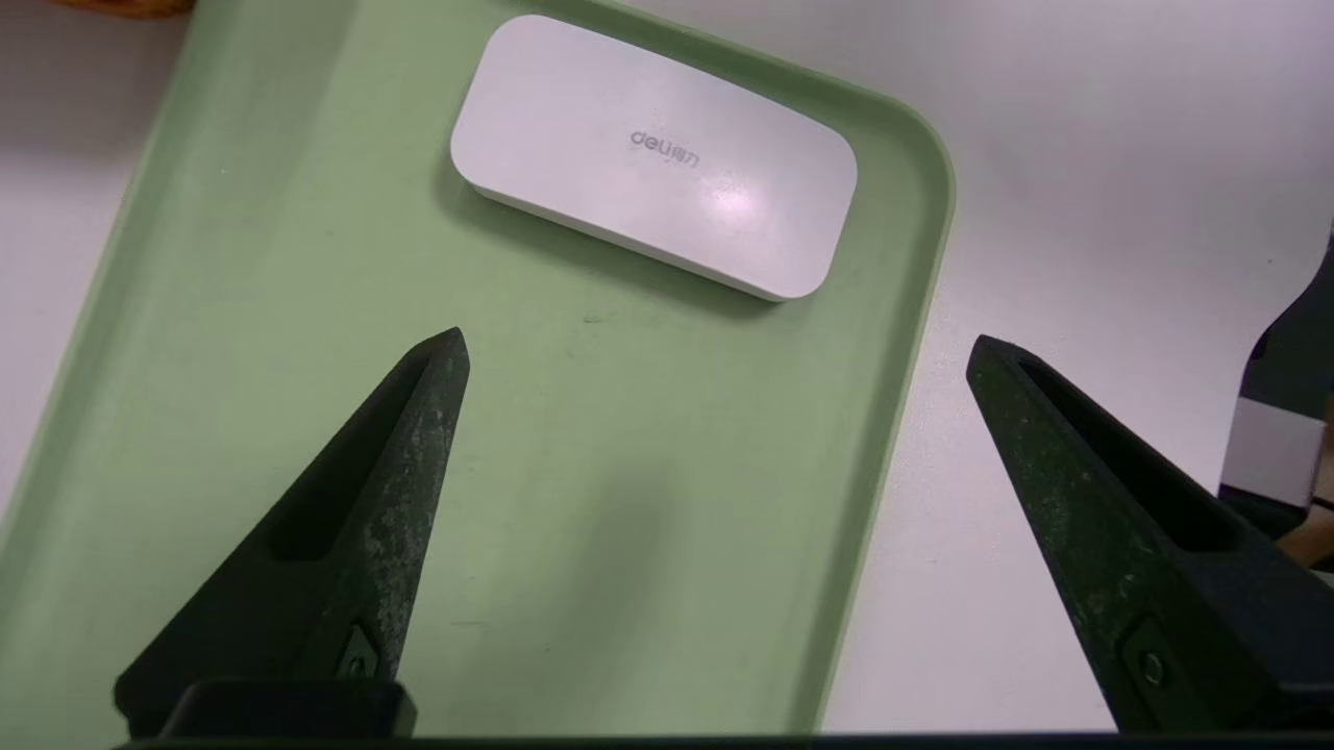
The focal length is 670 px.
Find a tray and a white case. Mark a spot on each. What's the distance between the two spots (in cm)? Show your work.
Tray: pixel (262, 314), depth ≈ 23.0 cm
White case: pixel (656, 156), depth ≈ 21.4 cm
Offset across the image ≈ 14.4 cm
Depth offset = 23.0 - 21.4 = 1.6 cm
Straight-line distance = √(offset across the image² + depth offset²) = √(14.4² + 1.6²) = 14.5 cm
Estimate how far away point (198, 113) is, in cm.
22.9
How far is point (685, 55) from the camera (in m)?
0.248
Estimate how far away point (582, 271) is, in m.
0.241
